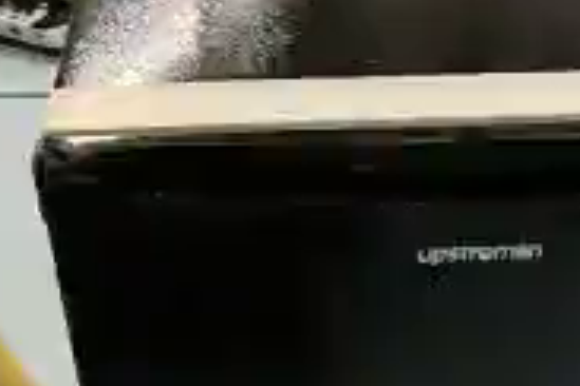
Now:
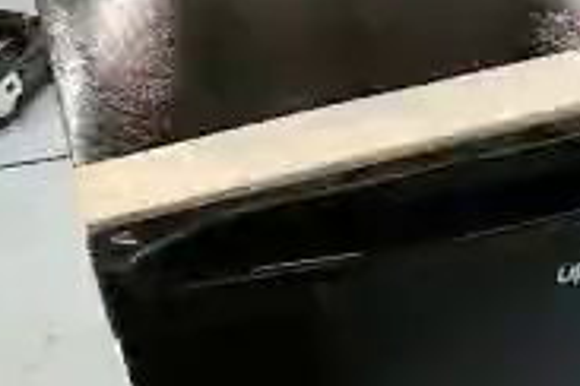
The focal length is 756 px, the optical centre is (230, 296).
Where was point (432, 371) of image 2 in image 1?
[309, 313]
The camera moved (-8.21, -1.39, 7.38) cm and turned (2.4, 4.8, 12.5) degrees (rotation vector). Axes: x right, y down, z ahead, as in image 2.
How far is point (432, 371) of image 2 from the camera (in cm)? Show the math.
In image 1: (309, 313)
Lens distortion: small
With the camera's turn undone = (309, 313) rotated by (-2.4, -4.8, -12.5) degrees = (251, 334)
Parallax in x = 251 − 432 = -181 px
Pixels from centre = 251 − 230 = 21 px
Depth = (focal length × move right − pixels from centre × move ahead) ÷ parallax = (756 × (-8.21) − 21 × 7.38) ÷ (-181) = (-6206.76 − 154.98) ÷ (-181) = -6361.74 ÷ (-181) = 35.1 cm
